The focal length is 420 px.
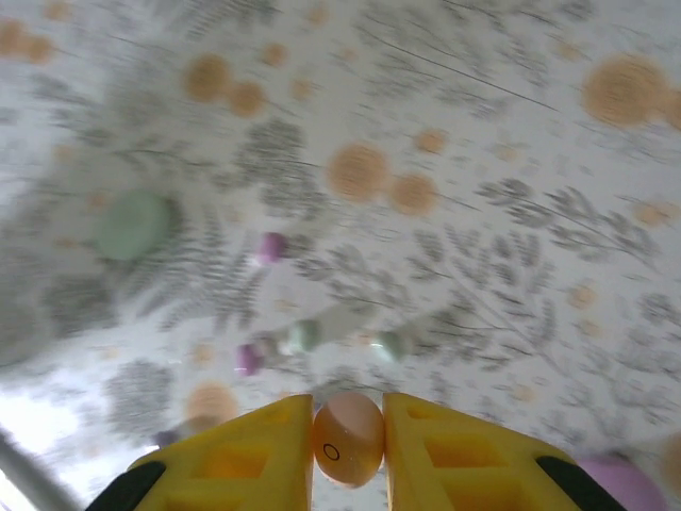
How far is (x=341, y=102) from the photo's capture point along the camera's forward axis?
296 mm

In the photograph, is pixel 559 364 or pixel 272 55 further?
pixel 272 55

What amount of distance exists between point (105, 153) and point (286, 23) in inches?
7.05

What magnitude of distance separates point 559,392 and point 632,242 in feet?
0.324

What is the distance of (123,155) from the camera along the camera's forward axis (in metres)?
0.333

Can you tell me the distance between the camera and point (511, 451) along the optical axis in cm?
6.5

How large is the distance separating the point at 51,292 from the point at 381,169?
28.0 centimetres

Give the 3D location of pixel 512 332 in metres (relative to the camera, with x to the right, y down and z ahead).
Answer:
(0.103, 0.047, 0.252)

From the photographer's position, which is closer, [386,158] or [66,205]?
[386,158]

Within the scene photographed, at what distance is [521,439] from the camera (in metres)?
0.069

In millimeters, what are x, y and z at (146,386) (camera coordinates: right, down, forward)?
(-145, 97, 302)

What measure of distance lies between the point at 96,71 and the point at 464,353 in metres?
0.371

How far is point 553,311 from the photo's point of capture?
0.248 m

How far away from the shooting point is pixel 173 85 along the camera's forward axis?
0.330 meters

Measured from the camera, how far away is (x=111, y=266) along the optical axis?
0.322m

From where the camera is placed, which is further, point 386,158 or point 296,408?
point 386,158

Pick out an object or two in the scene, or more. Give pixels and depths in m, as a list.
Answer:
- pink bud (348,437): 0.085 m

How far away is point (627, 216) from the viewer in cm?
24.6
